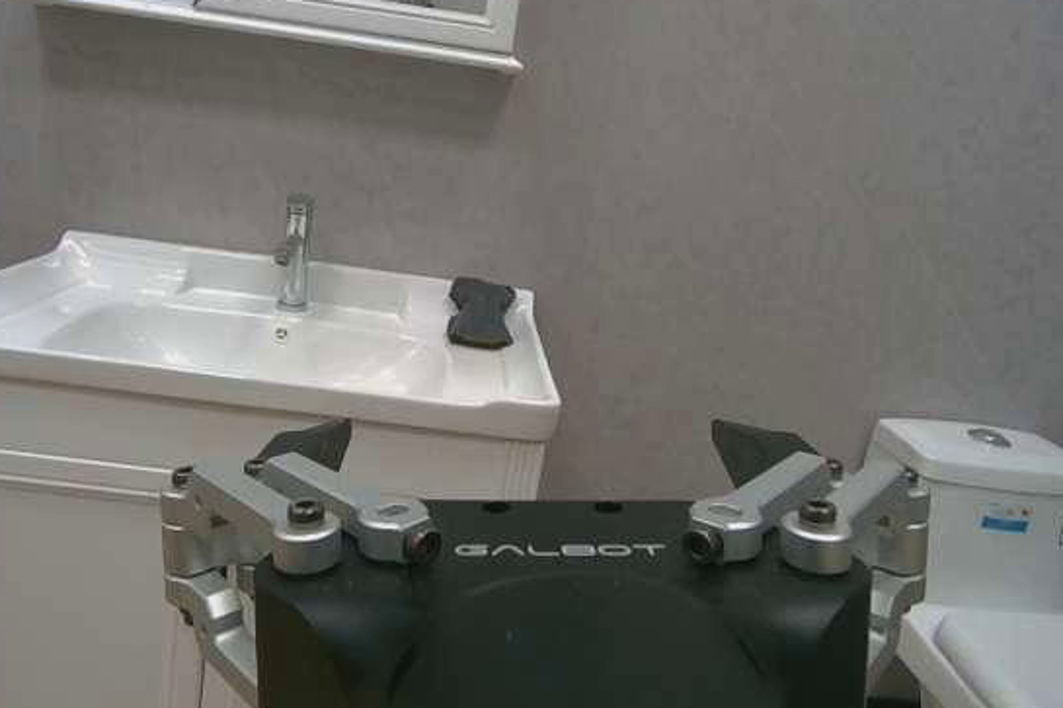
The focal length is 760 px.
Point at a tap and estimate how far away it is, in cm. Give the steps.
Location: (299, 215)
Endpoints: (291, 311), (296, 194)
Apparent size = √((296 - 291)² + (311 - 194)²) = 117 px
Actual size ≈ 19.7 cm
Distance from the camera = focal length · actual size / apparent size = 760 · 19.7 / 117 = 128.0 cm
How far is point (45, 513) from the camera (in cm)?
90.5
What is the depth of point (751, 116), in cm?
131.4
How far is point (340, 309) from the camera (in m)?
1.306
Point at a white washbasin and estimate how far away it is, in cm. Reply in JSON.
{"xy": [118, 313], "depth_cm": 114.9}
